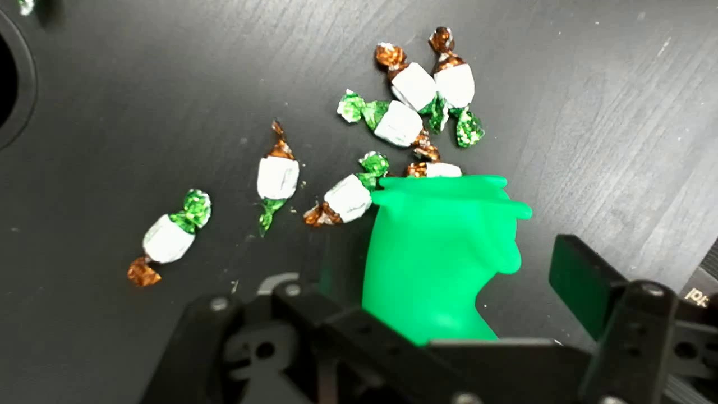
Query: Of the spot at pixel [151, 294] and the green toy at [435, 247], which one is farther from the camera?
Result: the spot at pixel [151, 294]
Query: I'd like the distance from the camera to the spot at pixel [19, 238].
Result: 9 inches
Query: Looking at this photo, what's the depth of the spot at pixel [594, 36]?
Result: 10 inches
